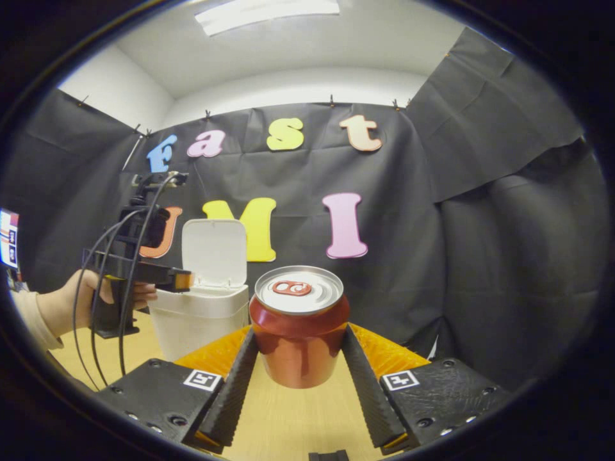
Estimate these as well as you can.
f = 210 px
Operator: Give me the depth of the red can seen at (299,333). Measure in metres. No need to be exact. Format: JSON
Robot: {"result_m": 0.10}
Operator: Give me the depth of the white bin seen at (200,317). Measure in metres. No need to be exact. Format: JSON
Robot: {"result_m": 0.31}
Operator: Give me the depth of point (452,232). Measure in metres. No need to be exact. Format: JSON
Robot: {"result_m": 0.66}
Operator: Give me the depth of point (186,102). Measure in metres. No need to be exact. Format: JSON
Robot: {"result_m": 1.34}
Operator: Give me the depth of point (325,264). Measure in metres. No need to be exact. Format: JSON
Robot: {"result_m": 0.81}
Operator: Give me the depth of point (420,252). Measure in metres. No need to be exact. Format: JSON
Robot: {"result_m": 0.76}
